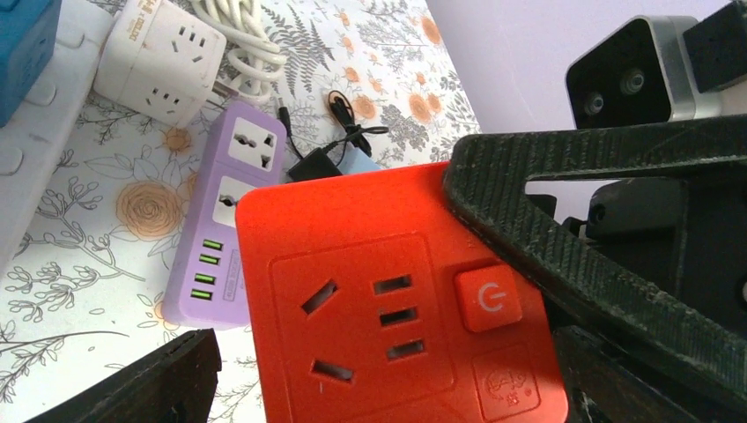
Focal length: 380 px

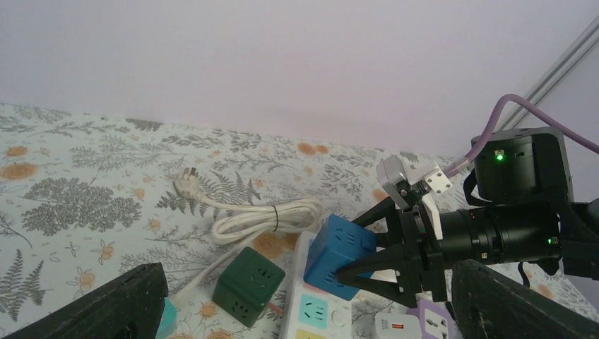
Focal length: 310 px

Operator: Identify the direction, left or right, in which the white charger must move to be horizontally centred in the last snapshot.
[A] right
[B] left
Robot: B
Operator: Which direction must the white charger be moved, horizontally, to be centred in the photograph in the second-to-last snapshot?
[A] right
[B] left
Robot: A
